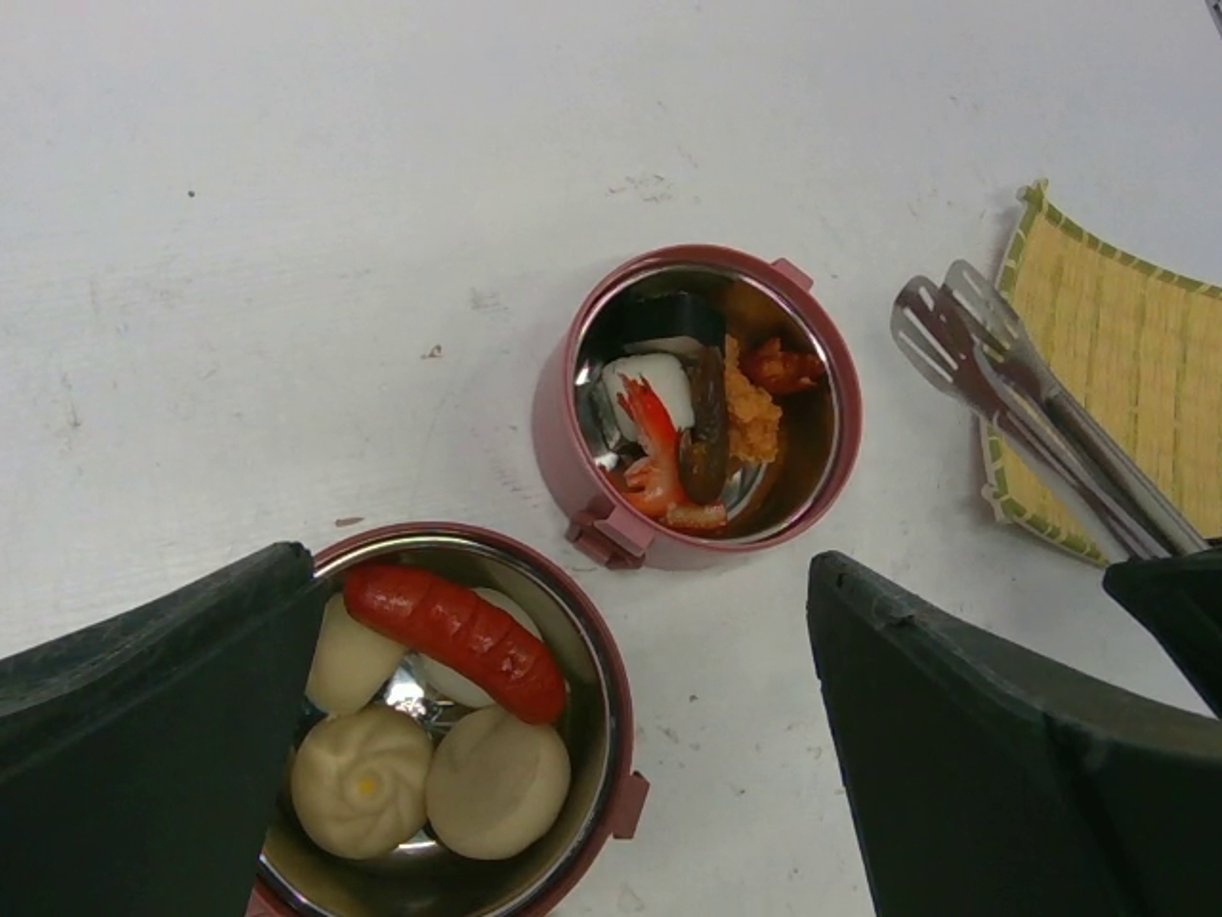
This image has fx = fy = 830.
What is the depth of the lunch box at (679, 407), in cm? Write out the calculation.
Physical span: about 15.5 cm
Edge pixels: (536, 448), (850, 360)
Span in pixels = sqrt((850 - 536)^2 + (448 - 360)^2) = 326 px
Depth = focal length * physical span / span in pixels = 830 * 15.5 / 326 = 39.5 cm
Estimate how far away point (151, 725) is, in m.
0.093
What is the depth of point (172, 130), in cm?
39.9
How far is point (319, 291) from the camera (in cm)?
40.0
